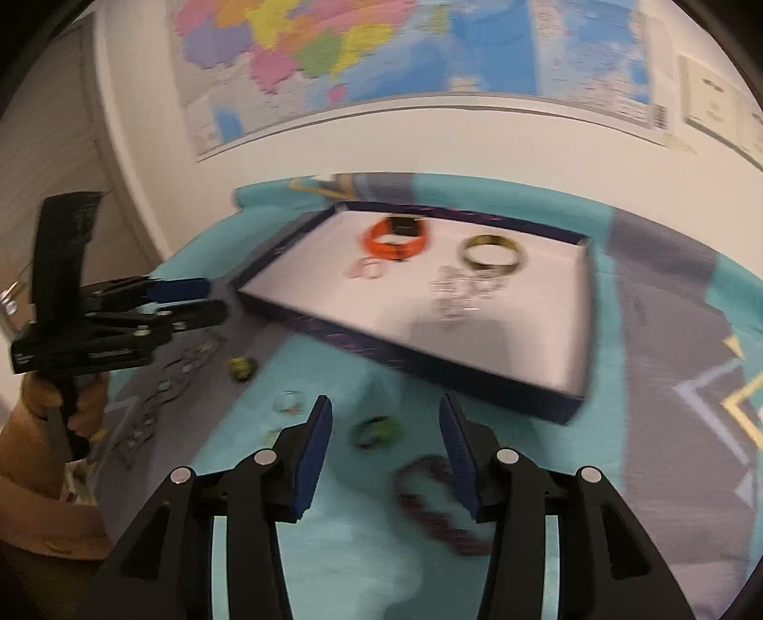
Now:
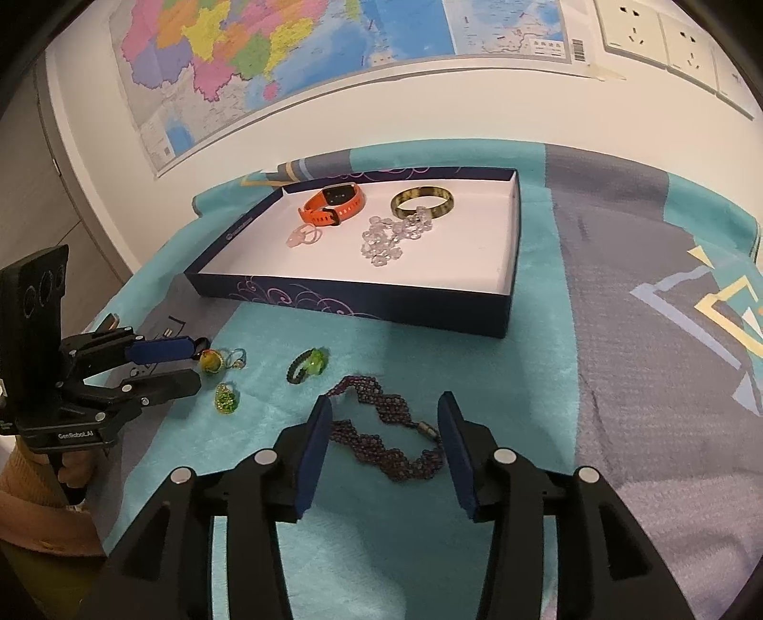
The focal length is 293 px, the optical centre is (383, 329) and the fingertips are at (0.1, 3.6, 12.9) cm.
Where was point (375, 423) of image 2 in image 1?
[443, 501]
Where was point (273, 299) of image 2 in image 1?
[334, 342]
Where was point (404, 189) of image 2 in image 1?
[474, 233]
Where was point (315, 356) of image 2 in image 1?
[389, 427]
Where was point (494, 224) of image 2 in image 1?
[561, 295]
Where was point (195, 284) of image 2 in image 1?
[240, 301]
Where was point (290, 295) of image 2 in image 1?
[356, 346]
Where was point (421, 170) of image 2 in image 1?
[491, 217]
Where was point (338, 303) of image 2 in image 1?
[408, 366]
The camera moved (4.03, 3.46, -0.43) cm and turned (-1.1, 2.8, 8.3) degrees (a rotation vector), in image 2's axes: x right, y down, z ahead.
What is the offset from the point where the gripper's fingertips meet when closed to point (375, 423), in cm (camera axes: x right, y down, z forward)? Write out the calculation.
In image 1: (443, 501)
Lens distortion: too large to triangulate
Depth ≈ 13.7 cm
Right of the camera ≈ -0.4 cm
Down from the camera ≈ 4.6 cm
Offset = (right, down, depth) - fingertips = (-0.4, 4.6, 13.7) - (0.1, 3.6, 12.9) = (-0.5, 1.0, 0.8) cm
Between the fingers? maybe
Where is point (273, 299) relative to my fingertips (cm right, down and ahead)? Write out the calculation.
In image 1: (334, 342)
Lens distortion: too large to triangulate
Depth ≈ 21.2 cm
Right of the camera ≈ -8.4 cm
Down from the camera ≈ -2.3 cm
Offset = (right, down, depth) - fingertips = (-8.4, -2.3, 21.2) - (0.1, 3.6, 12.9) = (-8.5, -5.9, 8.3) cm
Between the fingers? no
